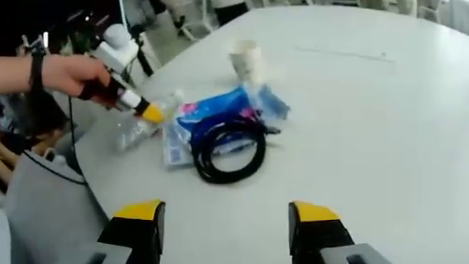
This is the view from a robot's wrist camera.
> how far away is the white cup at (246, 53) from the camera in this shot
[m] Format: JSON
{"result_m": 0.358}
> how wide the white cup at (246, 53) is? [m] Format: JSON
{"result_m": 0.060}
